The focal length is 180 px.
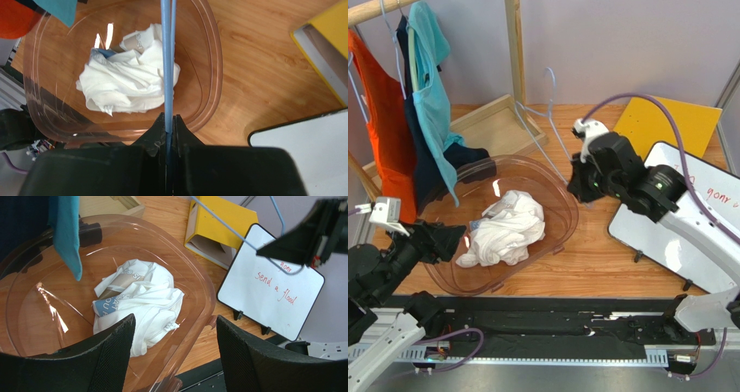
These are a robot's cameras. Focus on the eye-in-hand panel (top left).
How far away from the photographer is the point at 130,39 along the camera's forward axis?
38.4 centimetres

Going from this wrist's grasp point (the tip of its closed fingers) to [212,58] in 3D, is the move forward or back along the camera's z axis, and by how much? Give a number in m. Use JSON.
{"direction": "forward", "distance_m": 0.164}

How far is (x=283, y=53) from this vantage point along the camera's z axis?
0.375 meters

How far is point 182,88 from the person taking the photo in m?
0.421

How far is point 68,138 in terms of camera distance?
1.219ft

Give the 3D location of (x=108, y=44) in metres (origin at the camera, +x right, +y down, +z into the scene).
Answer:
(-0.168, -0.142, 0.469)

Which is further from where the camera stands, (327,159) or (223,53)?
(223,53)

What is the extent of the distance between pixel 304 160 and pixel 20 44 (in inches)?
31.07

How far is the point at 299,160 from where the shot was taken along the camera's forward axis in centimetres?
30.3

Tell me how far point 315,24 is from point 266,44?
97mm

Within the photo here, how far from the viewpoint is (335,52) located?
0.346m

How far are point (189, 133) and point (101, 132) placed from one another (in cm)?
31.3

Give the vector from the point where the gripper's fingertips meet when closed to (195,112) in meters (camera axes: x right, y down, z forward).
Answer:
(0.057, 0.018, 0.263)

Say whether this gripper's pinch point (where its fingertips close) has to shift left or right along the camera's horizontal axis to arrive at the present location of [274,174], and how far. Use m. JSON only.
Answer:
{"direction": "right", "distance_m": 0.019}

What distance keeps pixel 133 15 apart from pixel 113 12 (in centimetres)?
5.9

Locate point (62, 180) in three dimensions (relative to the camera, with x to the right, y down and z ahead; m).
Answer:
(-0.019, 0.015, 0.031)

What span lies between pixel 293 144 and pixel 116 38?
46.0cm

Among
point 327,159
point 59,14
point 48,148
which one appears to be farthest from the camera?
point 48,148

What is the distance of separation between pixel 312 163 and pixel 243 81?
0.635 feet

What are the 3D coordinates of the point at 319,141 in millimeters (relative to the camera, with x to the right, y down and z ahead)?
(235, 71, 277)

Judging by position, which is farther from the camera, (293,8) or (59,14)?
(293,8)

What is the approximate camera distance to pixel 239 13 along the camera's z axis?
397mm

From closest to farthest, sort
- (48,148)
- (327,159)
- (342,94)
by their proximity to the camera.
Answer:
1. (327,159)
2. (342,94)
3. (48,148)

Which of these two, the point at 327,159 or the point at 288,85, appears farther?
the point at 288,85

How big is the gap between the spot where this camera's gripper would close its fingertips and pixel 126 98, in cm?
20.9

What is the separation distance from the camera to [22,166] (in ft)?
1.735

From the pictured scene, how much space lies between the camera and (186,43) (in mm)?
421
